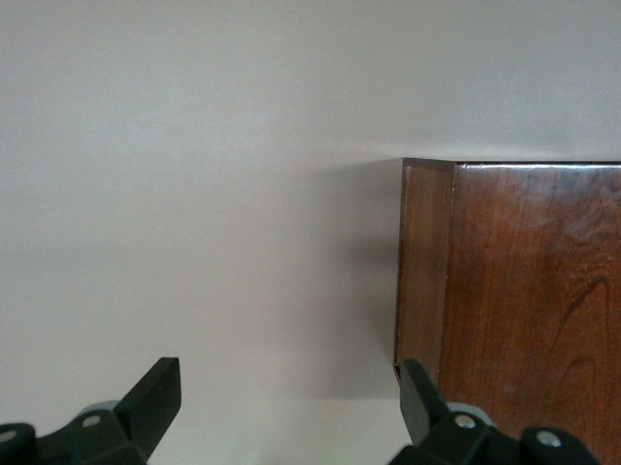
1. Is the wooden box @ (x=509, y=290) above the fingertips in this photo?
Yes.
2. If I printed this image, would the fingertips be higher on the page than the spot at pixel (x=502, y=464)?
Yes.
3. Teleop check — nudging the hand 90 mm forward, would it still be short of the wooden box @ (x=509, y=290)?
Yes
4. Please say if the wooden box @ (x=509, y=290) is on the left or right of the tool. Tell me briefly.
The wooden box @ (x=509, y=290) is positioned to the gripper's right.
